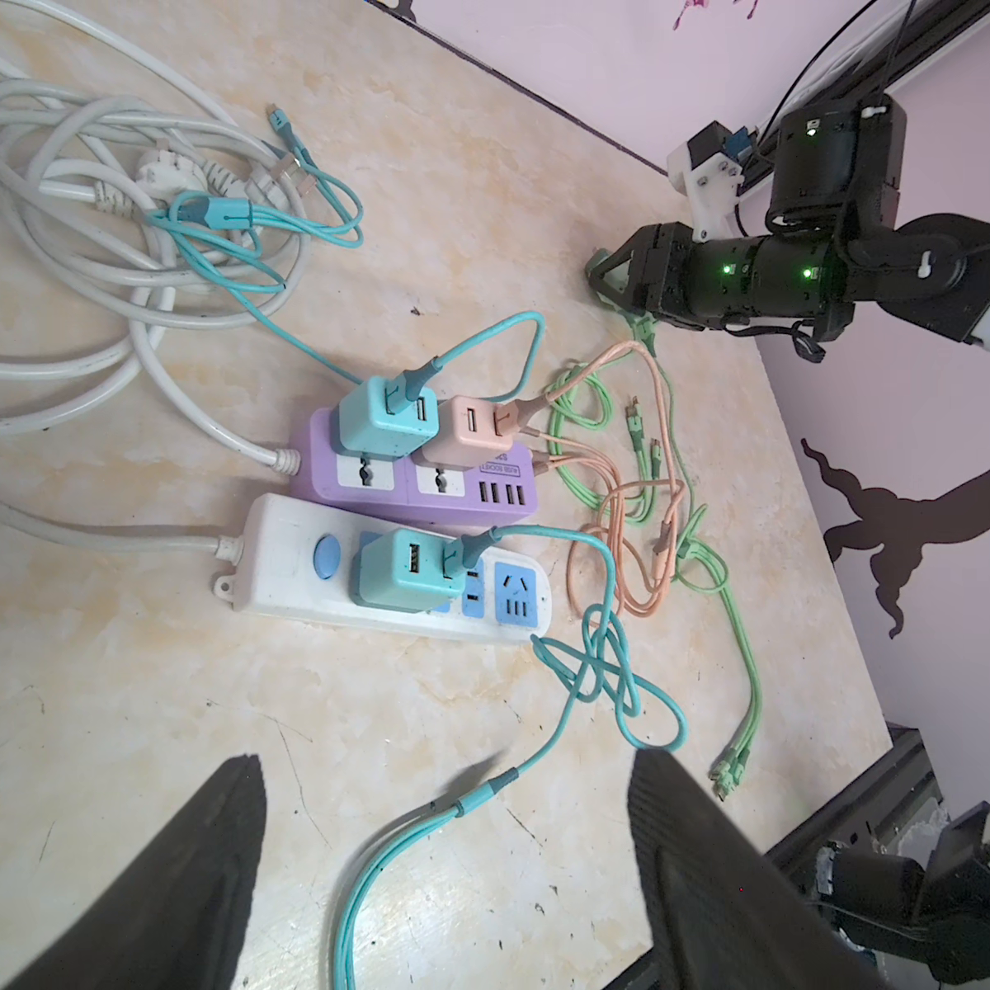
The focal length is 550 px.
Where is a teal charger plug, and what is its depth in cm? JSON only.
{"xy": [388, 414], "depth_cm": 26.4}
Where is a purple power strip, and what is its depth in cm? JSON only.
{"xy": [410, 492], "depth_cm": 31.4}
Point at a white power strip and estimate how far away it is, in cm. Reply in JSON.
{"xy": [294, 575], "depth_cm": 26.1}
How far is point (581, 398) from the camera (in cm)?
48.6
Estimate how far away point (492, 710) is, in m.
0.338
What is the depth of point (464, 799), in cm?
29.5
